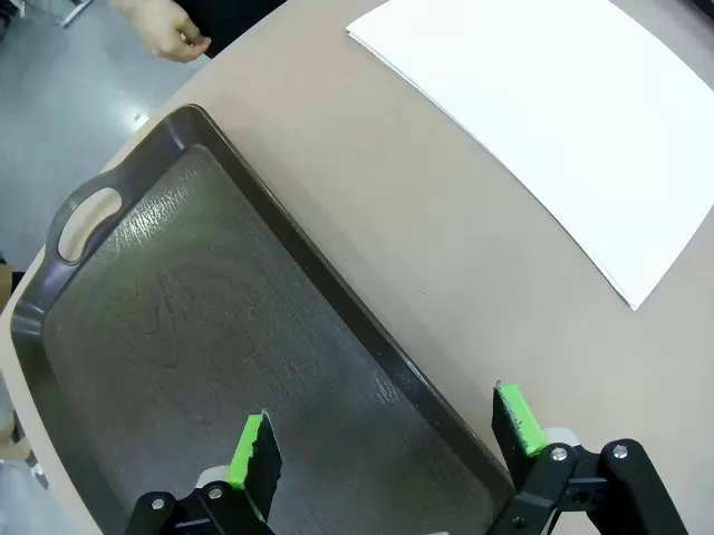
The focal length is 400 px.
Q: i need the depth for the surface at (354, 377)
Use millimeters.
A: 237 millimeters
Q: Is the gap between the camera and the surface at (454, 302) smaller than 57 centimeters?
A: Yes
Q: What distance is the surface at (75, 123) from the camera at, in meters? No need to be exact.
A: 1.53 meters
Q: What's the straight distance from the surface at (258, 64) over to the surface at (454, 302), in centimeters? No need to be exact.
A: 24 centimeters
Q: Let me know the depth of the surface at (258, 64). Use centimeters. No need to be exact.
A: 29 centimeters
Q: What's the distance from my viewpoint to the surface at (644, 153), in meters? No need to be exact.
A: 0.23 meters
